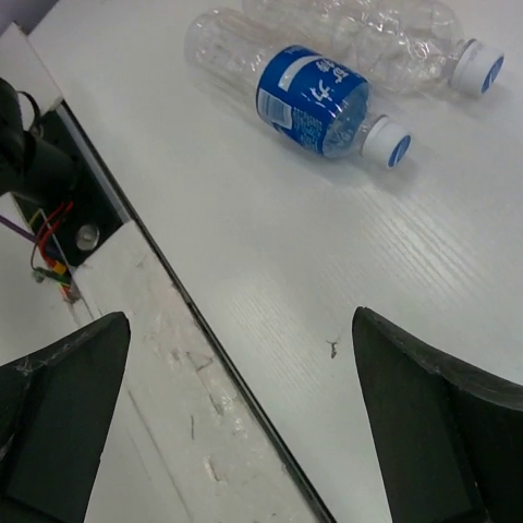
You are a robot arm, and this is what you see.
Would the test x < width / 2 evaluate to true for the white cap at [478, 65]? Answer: no
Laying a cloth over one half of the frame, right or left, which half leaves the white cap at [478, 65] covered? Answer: right
